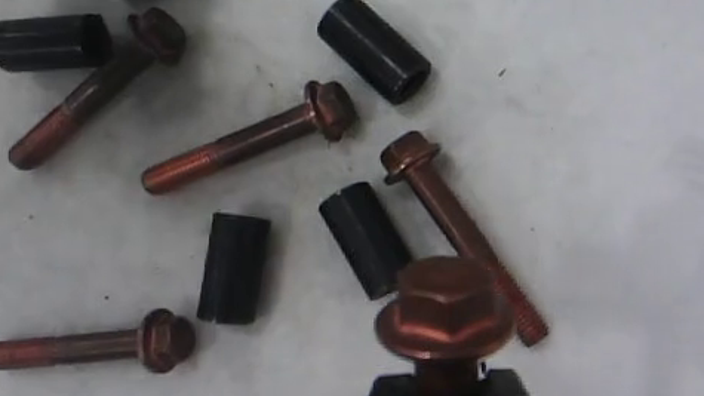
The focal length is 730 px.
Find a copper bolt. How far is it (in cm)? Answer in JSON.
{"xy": [326, 109], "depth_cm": 21.7}
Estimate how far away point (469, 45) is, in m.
0.224
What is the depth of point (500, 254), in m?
0.220
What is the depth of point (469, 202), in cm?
22.2
